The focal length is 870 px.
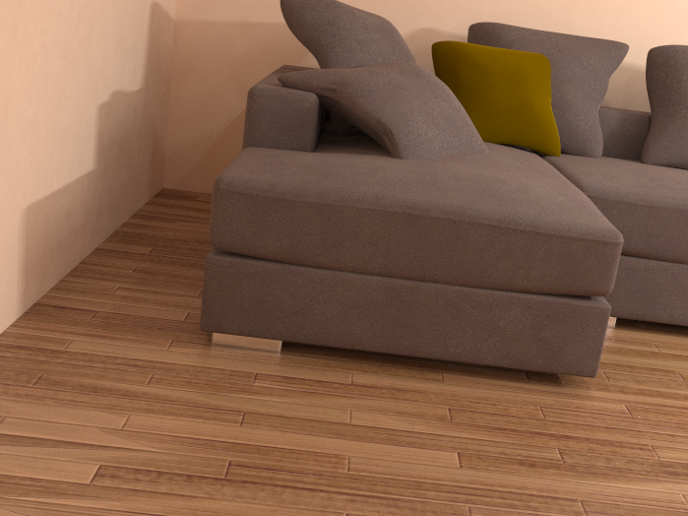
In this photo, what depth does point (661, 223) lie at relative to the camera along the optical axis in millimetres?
3253

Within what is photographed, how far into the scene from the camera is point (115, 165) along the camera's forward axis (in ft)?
12.2

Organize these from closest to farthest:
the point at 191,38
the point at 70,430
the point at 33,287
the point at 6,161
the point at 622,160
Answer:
1. the point at 70,430
2. the point at 6,161
3. the point at 33,287
4. the point at 622,160
5. the point at 191,38

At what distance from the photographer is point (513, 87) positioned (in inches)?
152

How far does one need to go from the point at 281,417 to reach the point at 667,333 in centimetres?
180

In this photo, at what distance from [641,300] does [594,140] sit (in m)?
0.95

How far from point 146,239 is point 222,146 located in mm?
1054

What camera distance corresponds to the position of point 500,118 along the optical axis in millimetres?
3840

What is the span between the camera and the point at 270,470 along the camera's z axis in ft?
6.91

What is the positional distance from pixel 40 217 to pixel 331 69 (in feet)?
3.88

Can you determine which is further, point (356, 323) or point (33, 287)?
point (33, 287)

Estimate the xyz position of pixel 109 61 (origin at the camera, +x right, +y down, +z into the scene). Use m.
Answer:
(-0.92, -0.77, 3.44)

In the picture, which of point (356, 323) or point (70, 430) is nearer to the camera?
point (70, 430)

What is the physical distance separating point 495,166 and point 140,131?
177cm

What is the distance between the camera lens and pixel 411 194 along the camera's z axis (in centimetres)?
266

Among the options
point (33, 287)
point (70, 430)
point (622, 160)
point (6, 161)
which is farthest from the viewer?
point (622, 160)

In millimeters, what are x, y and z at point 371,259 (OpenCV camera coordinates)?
(84, 4, 2659)

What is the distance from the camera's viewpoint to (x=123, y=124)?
3773mm

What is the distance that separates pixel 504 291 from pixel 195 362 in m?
0.97

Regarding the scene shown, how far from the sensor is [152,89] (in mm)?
4211

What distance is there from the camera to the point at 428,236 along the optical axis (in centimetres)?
263

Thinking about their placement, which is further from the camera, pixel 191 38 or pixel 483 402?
pixel 191 38

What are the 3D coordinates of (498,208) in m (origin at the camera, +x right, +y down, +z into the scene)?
(0.47, -0.15, 2.65)
